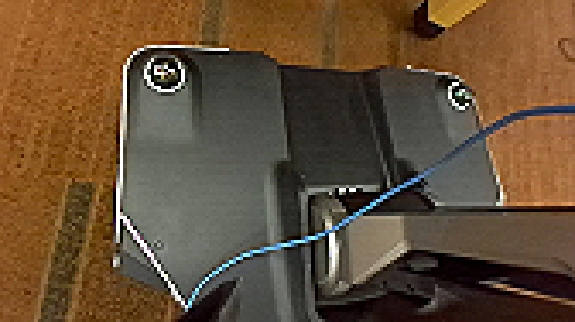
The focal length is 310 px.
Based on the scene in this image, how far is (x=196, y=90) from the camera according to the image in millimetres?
438

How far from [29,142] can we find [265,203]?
51.6cm

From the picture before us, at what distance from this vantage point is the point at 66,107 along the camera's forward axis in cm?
63.1

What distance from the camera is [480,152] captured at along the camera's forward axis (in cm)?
59.2

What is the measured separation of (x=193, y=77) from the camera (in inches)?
17.32

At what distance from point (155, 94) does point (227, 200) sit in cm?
17.4

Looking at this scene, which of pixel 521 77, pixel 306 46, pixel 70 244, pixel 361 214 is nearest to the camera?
pixel 361 214

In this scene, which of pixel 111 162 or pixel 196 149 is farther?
pixel 111 162

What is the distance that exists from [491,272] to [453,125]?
394 mm

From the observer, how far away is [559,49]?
4.010ft

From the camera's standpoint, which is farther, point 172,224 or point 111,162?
point 111,162

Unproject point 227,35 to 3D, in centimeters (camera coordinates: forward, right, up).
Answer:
(76.4, -14.7, 30.8)

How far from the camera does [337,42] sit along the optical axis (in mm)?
870

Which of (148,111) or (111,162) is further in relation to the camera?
(111,162)

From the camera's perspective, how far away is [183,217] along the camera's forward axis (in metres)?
0.391

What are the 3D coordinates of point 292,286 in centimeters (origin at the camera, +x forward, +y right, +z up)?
(38.1, 0.6, -15.3)

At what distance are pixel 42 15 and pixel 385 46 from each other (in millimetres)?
849

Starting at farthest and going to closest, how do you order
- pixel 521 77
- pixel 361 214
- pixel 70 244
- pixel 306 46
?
pixel 521 77 → pixel 306 46 → pixel 70 244 → pixel 361 214

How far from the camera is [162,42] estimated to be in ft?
2.329

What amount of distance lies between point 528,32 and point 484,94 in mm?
380

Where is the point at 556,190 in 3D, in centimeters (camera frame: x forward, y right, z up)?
(111.2, 96.3, -10.4)

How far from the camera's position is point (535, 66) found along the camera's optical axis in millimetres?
1158

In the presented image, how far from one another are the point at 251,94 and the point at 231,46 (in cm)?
36.5
